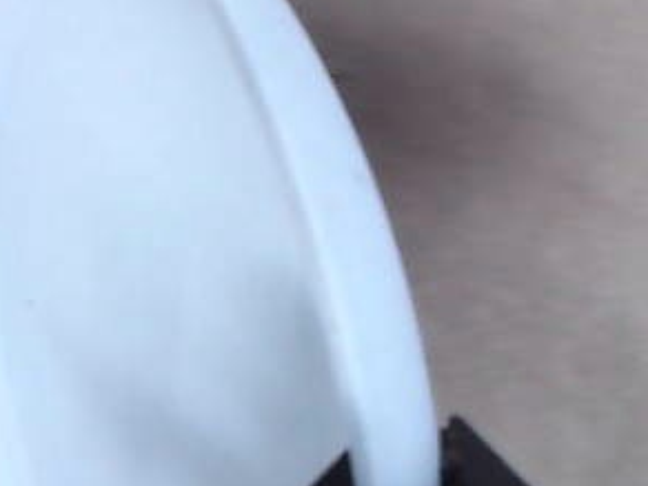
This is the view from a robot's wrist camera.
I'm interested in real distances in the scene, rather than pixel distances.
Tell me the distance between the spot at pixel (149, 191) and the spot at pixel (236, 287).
2.7 centimetres.
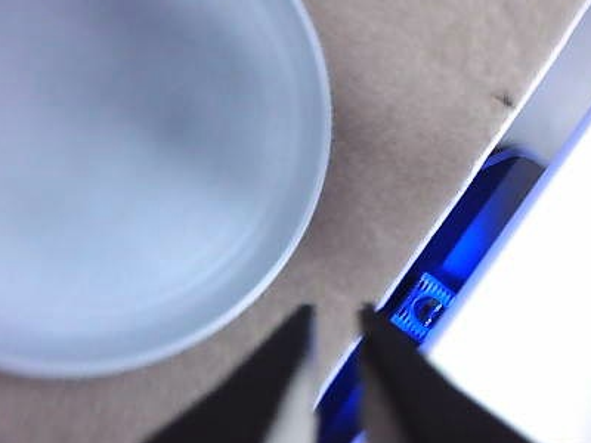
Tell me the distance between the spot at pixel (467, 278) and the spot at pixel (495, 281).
1.2 centimetres.
